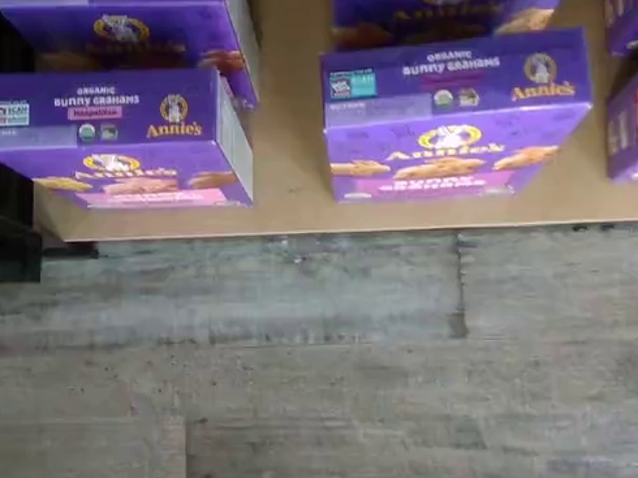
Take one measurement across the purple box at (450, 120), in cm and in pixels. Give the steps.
Physical span ≈ 13.7 cm
Endpoints: (326, 133), (590, 106)
Span in pixels = √((590 - 326)² + (133 - 106)²) = 265 px
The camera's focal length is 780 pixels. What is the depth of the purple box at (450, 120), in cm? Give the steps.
Distance from the camera = focal length · physical span / span in pixels = 780 · 13.7 / 265 = 40.3 cm
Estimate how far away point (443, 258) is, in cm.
66.8
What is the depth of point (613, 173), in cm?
58.0
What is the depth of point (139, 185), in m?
0.531
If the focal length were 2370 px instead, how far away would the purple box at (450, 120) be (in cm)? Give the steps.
Distance from the camera = focal length · physical span / span in pixels = 2370 · 13.7 / 265 = 122.5 cm
